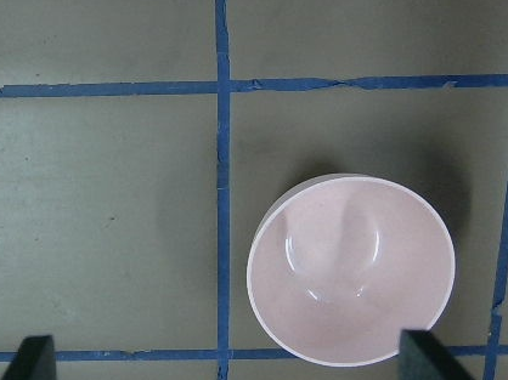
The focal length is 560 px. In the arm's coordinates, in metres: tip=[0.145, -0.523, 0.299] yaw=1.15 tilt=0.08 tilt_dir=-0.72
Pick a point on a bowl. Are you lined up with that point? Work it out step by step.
Bowl: at (350, 268)
Going straight down, the gripper lands at: (205, 152)
Error right in the image ≈ 0.121 m
Error up in the image ≈ -0.101 m
Image right, in the arm's axes = (cos(yaw), sin(yaw)) = (cos(1.15), sin(1.15)) = (0.408, 0.913)
Image up, in the arm's axes = (-sin(yaw), cos(yaw)) = (-0.913, 0.408)
Move = error right × image right + error up × image up = 0.121 × (0.408, 0.913) + (-0.101) × (-0.913, 0.408) = (0.142, 0.069) m
Target = tip + move = (0.145, -0.523) + (0.142, 0.069) = (0.287, -0.454) m
Length of the move = √(0.142² + 0.069²) = 0.158 m
Lined up (within 0.02 m)? 0.158 ≥ 0.02, so no
